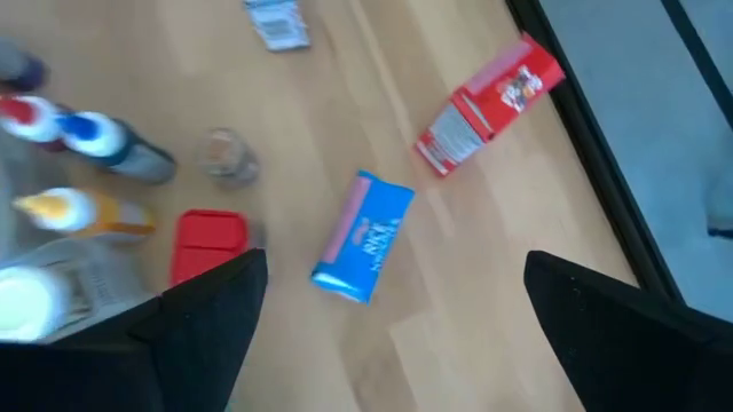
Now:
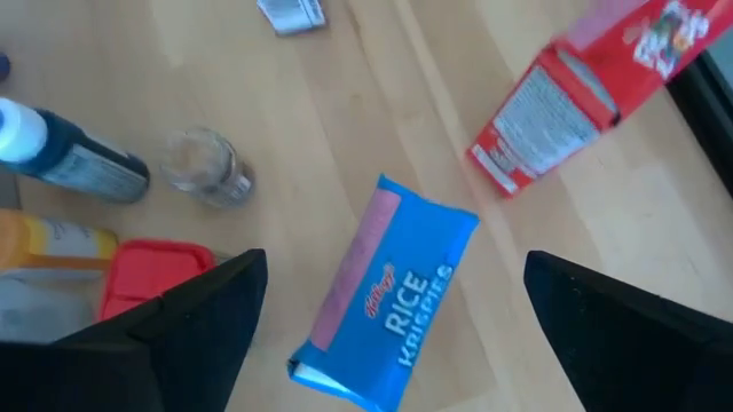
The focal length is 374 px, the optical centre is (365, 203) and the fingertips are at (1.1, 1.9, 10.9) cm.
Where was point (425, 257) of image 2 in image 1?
[385, 214]
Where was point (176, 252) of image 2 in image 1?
[223, 217]
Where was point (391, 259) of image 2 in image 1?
[366, 215]
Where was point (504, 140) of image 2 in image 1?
[436, 141]
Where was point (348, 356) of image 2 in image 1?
[344, 266]
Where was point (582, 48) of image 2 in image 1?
[474, 94]
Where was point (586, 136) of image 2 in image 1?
[479, 144]
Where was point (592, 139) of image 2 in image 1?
[482, 145]
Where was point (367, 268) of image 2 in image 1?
[354, 219]
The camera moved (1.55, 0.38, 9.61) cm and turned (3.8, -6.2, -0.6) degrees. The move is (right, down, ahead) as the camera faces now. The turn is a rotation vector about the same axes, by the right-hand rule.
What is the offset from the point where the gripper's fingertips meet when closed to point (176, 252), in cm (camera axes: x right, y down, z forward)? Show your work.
Same point in image 1: (223, 217)
Lens distortion: small
Corrected for the turn = (223, 217) rotated by (-3.8, 6.2, 0.6) degrees = (267, 240)
Shift in x = 267 - 176 = 91 px
Pixels from centre = 267 - 365 = -98 px
Depth = (focal length * move right - pixels from centre * move ahead) / shift = (374 * 1.55 - (-98) * 9.61) / 91 = (579.7 - (-941.78)) / 91 = 1521.48 / 91 = 16.7 cm
Right of the camera = (x - centre x) * depth / focal length = (176 - 365) * 16.7 / 374 = -8.4 cm
Down from the camera = (y - centre y) * depth / focal length = (252 - 203) * 16.7 / 374 = 2.2 cm
Offset = (right, down, depth) - fingertips = (-8.4, 2.2, 16.7) - (1.1, 1.9, 10.9) = (-9.5, 0.3, 5.8) cm
Would the fingertips close on that exact spot? no
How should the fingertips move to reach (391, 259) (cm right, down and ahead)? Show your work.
Same point in image 1: (366, 215)
Lens distortion: small
Corrected for the turn = (366, 215) rotated by (-3.8, 6.2, 0.6) degrees = (406, 240)
Shift in y = 240 - 259 = -19 px
Pixels from centre = 240 - 203 = 37 px
Depth = (focal length * move down - pixels from centre * move ahead) / shift = (374 * 0.38 - 37 * 9.61) / (-19) = (142.12 - 355.57) / (-19) = -213.45 / (-19) = 11.2 cm
Right of the camera = (x - centre x) * depth / focal length = (391 - 365) * 11.2 / 374 = 0.8 cm
Down from the camera = (y - centre y) * depth / focal length = (259 - 203) * 11.2 / 374 = 1.7 cm
Offset = (right, down, depth) - fingertips = (0.8, 1.7, 11.2) - (1.1, 1.9, 10.9) = (-0.3, -0.2, 0.3) cm
Would the fingertips close on that exact spot? yes
